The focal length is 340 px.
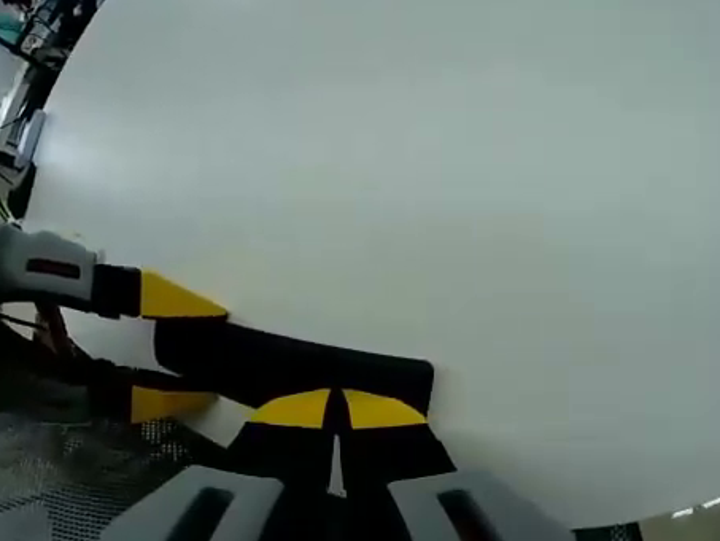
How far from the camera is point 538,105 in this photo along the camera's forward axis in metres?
0.130

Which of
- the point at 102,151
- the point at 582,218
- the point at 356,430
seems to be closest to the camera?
the point at 356,430

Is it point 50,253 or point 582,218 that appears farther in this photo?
point 582,218

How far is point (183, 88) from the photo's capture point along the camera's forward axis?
0.701ft

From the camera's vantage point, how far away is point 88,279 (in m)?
0.099

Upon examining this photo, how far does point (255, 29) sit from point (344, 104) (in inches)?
4.77

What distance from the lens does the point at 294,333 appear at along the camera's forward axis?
0.155 metres

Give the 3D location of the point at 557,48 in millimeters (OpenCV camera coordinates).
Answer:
(109, -114, 128)

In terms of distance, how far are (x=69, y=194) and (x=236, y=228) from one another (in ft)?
0.922

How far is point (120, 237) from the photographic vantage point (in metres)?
0.213

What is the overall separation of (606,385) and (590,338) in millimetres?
24

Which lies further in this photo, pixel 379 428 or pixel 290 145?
pixel 290 145

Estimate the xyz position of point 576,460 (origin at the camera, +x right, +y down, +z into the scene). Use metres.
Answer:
(0.095, 0.085, 0.107)

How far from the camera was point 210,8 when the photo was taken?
226mm

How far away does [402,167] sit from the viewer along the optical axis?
14.9 cm

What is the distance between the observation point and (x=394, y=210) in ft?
0.485

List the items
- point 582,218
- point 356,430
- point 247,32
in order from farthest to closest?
point 247,32, point 582,218, point 356,430

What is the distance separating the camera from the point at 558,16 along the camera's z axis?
12.7cm

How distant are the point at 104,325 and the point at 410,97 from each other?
0.873 feet

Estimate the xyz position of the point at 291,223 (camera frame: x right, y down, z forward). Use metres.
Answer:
(-0.034, -0.023, 0.164)

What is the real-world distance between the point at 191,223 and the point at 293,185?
2.91 inches

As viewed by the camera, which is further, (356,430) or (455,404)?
(455,404)
